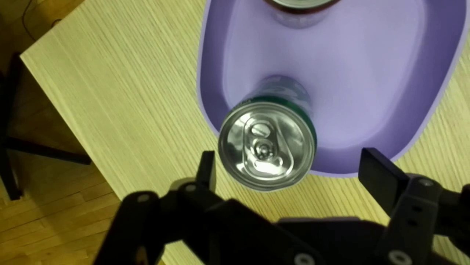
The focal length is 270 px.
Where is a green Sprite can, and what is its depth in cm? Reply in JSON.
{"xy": [268, 136], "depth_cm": 14.8}
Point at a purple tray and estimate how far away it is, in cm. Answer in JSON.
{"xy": [371, 61], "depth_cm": 22.5}
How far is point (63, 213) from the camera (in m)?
1.356
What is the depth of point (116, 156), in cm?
30.2
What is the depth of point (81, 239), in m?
1.383
